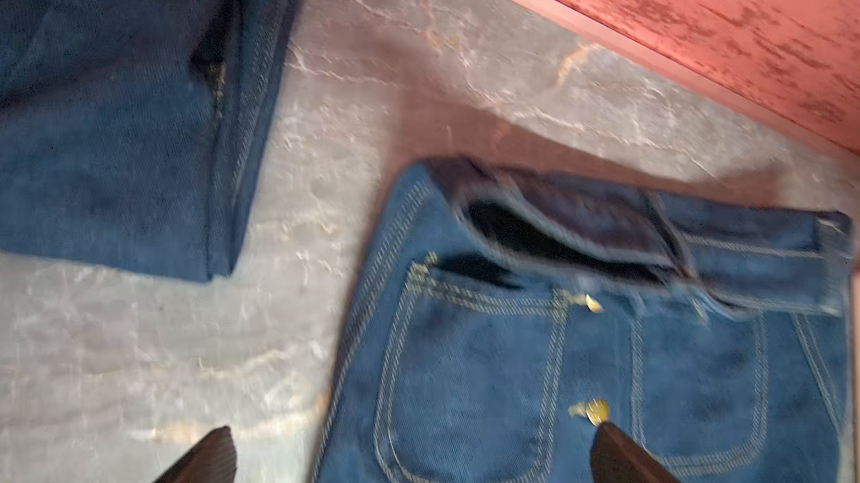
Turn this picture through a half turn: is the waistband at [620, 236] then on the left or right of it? left
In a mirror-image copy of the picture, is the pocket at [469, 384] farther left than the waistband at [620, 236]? no
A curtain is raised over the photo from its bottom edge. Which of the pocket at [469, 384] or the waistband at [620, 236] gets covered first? the pocket
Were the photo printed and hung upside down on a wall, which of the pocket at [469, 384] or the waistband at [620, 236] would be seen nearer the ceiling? the pocket
